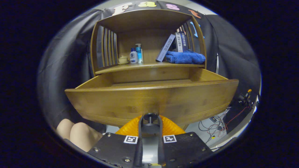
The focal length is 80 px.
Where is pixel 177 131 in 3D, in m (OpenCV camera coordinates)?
(0.034, 0.067, 0.081)

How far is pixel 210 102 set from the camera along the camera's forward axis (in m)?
0.14

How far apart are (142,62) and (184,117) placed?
0.51 meters

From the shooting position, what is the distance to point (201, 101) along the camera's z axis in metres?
0.14

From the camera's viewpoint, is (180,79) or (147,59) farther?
(147,59)

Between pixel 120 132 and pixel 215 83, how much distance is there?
199 millimetres

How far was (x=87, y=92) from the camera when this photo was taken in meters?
0.12

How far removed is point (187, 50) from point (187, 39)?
0.348 ft

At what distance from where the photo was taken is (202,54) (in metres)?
0.29

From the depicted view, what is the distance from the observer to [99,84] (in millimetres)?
300

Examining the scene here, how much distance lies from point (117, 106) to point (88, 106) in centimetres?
9.6

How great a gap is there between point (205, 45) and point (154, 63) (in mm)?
798

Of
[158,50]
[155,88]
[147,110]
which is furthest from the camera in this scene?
[158,50]

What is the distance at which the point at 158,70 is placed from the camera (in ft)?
1.40

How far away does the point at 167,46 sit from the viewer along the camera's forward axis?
0.42 metres

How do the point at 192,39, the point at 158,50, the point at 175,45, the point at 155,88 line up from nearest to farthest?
the point at 155,88
the point at 192,39
the point at 175,45
the point at 158,50

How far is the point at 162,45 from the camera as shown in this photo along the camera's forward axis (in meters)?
0.56

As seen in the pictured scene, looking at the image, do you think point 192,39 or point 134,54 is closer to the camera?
point 192,39

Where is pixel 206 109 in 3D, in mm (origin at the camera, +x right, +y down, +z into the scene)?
(144, 68, 154)

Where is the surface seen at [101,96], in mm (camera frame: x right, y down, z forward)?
(-101, 23, 128)

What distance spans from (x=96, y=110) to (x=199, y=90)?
0.24 m

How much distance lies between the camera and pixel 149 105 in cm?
13.6
